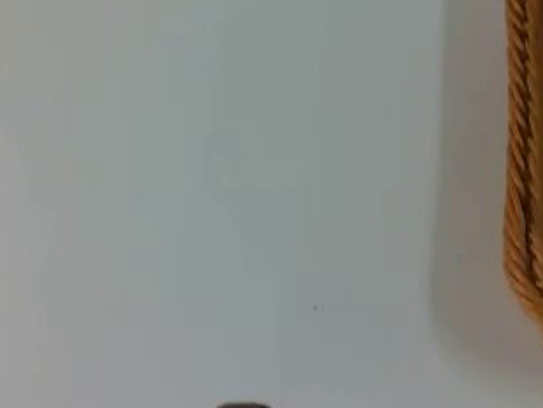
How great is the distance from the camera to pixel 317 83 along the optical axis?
1.849 feet

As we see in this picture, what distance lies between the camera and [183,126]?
54.5cm

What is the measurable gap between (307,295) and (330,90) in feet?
0.42

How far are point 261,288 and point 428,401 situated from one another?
9.0 centimetres

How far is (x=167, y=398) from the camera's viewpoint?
0.45 m

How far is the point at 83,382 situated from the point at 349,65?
22.5 centimetres

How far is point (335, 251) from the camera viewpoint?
494 millimetres

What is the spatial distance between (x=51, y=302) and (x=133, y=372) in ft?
0.17

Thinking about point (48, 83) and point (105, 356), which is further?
point (48, 83)

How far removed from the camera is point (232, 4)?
604 millimetres

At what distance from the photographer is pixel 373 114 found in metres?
0.55

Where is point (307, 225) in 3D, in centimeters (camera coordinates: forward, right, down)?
(50.4, 1.7, 1.0)

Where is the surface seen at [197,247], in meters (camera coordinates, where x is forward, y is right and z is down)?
(0.497, -0.034, 0.020)

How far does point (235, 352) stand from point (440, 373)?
3.44 inches

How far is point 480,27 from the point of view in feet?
1.94

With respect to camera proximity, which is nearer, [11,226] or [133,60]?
[11,226]

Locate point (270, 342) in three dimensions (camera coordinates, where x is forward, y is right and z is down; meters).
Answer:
(0.464, 0.000, 0.060)

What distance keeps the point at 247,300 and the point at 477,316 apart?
0.333ft

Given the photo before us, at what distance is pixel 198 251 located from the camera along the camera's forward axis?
496 mm

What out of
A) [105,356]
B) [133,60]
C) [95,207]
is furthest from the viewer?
[133,60]

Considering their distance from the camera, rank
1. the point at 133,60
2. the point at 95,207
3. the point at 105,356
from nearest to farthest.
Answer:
the point at 105,356 → the point at 95,207 → the point at 133,60

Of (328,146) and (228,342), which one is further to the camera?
(328,146)

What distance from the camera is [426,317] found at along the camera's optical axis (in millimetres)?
471
